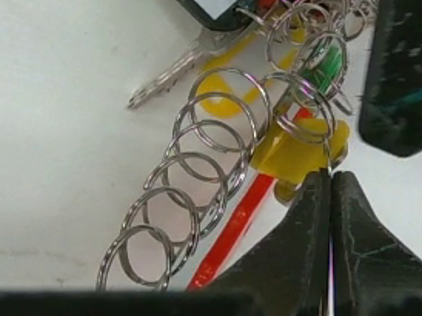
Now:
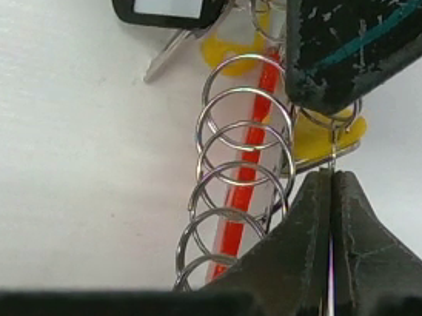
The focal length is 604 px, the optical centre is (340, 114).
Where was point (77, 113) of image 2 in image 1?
[87, 80]
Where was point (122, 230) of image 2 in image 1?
[120, 200]
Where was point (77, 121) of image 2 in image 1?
[86, 88]
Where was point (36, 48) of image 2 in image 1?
[51, 11]
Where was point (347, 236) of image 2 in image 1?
on the gripper
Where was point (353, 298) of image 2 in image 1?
on the gripper
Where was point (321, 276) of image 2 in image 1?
on the gripper
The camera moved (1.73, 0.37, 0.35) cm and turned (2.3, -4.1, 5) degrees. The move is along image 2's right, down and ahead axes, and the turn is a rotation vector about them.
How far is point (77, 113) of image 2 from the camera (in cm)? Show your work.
Match in image 1: (87, 80)
Lens distortion: small
Without the rotation = (87, 80) rotated by (-2.3, 4.1, -5) degrees = (136, 125)
Shift in x = 136 - 77 = 59 px
Pixels from centre = 136 - 340 = -204 px
Depth = (focal length · move right - pixels from centre · move ahead) / shift = (604 · 1.73 - (-204) · 0.35) / 59 = (1044.92 - (-71.4)) / 59 = 1116.32 / 59 = 18.9 cm
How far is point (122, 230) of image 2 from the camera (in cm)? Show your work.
Match in image 1: (120, 200)
Lens distortion: small
Without the rotation = (120, 200) rotated by (-2.3, 4.1, -5) degrees = (176, 239)
Shift in x = 176 - 122 = 54 px
Pixels from centre = 176 - 340 = -164 px
Depth = (focal length · move right - pixels from centre · move ahead) / shift = (604 · 1.73 - (-164) · 0.35) / 54 = (1044.92 - (-57.4)) / 54 = 1102.32 / 54 = 20.4 cm
